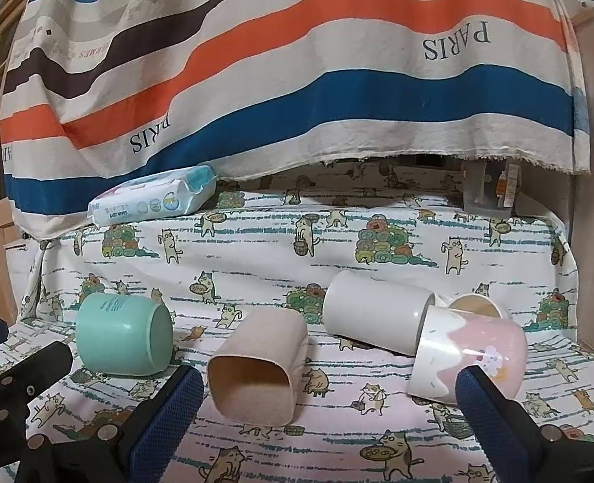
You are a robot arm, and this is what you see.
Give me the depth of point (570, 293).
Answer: The depth is 307 mm.
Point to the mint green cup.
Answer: (125, 337)
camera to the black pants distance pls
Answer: This photo doesn't show any black pants.
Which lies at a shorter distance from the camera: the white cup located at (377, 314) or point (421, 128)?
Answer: Looks like the white cup located at (377, 314).
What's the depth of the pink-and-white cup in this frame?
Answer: 186 mm or so.
